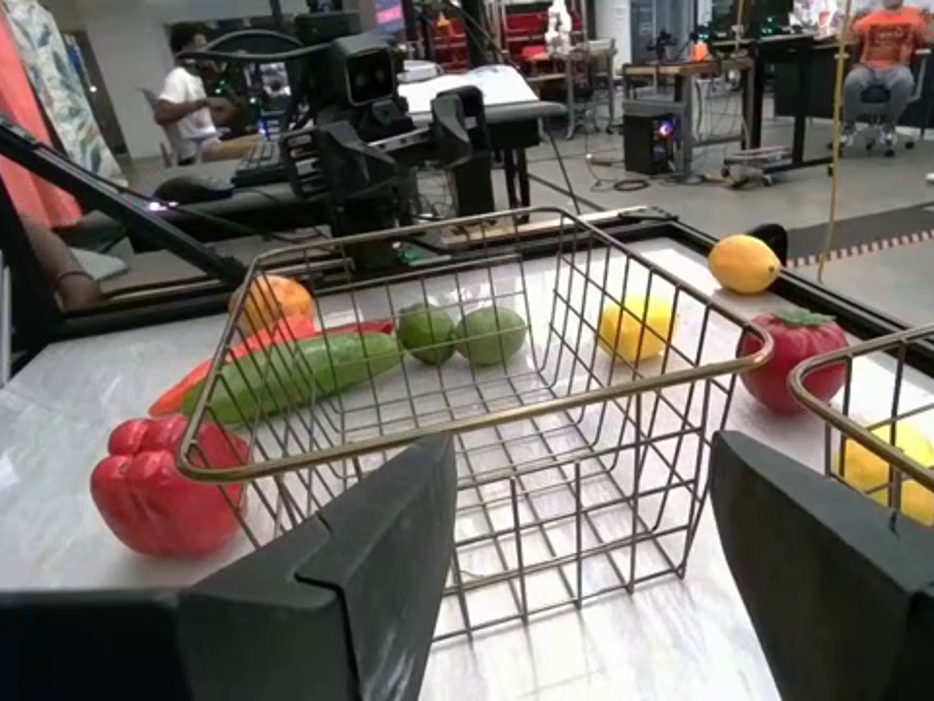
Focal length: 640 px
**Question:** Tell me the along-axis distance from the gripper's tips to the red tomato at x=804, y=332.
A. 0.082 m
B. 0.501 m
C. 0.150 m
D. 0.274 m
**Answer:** D.

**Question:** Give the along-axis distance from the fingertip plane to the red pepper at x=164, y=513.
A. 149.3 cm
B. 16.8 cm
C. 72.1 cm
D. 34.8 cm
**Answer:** B.

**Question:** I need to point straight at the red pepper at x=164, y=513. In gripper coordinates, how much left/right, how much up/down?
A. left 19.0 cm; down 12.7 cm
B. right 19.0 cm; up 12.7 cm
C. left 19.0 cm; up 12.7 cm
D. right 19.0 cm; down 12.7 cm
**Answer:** A.

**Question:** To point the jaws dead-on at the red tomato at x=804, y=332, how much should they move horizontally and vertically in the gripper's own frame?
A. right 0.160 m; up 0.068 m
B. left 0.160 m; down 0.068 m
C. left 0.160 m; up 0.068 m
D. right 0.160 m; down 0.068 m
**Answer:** D.

